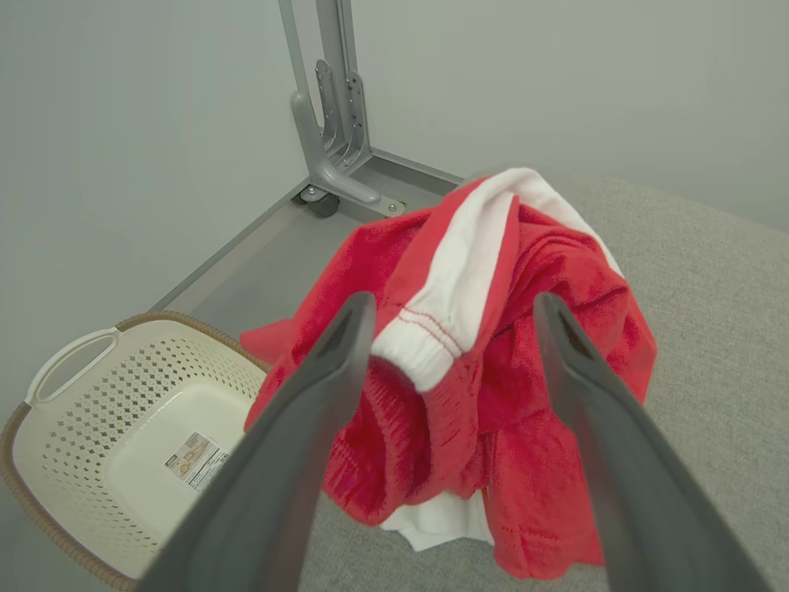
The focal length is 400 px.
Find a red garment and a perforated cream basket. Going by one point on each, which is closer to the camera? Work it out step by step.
Red garment: pixel (455, 428), depth ≈ 13.8 cm
Perforated cream basket: pixel (94, 437), depth ≈ 50.8 cm
Comparison: 13.8 < 50.8
Answer: red garment
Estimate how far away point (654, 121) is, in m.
0.598
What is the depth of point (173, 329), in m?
0.526
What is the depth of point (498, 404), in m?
0.164
